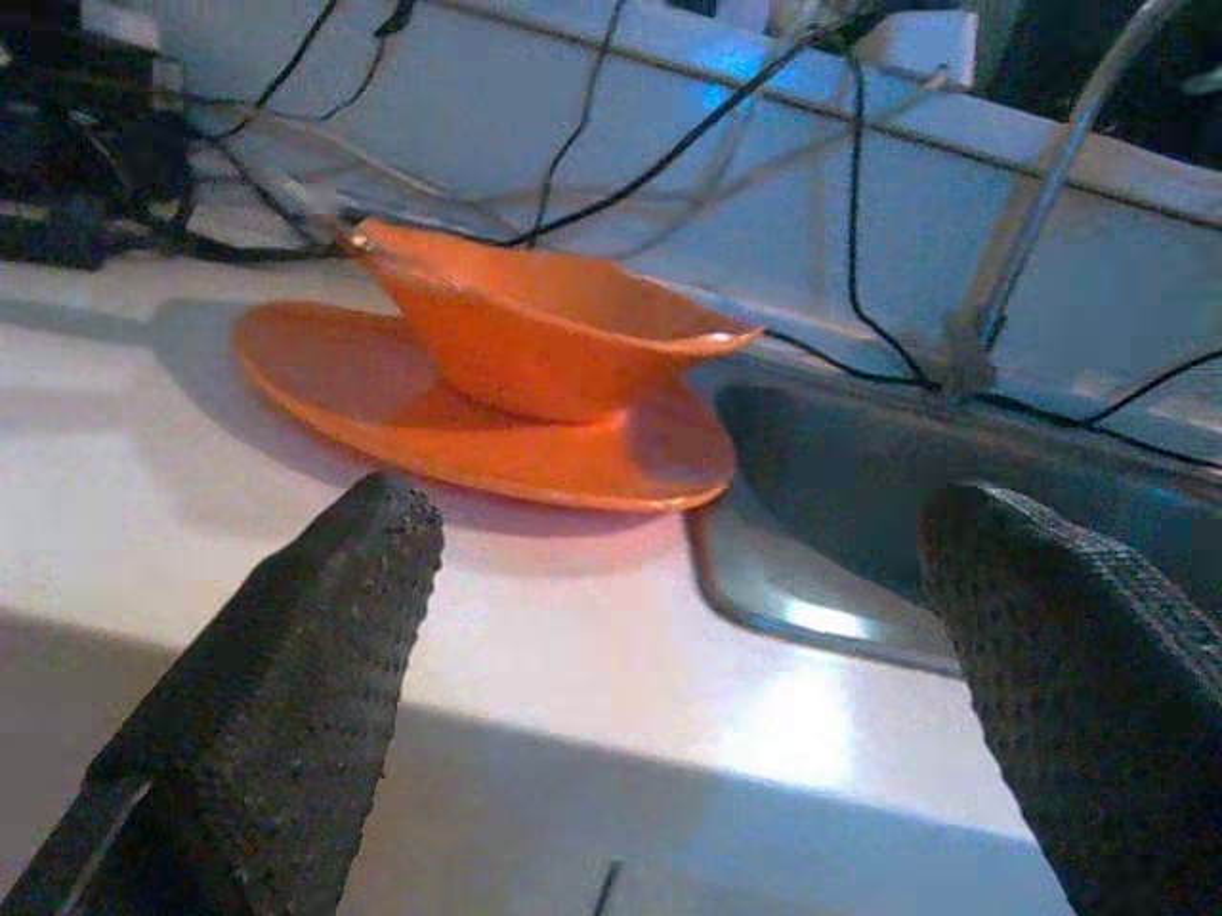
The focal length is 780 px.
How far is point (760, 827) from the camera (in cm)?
20.4
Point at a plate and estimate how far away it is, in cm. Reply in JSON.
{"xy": [451, 437], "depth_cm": 32.8}
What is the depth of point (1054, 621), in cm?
7.4
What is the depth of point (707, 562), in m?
0.298
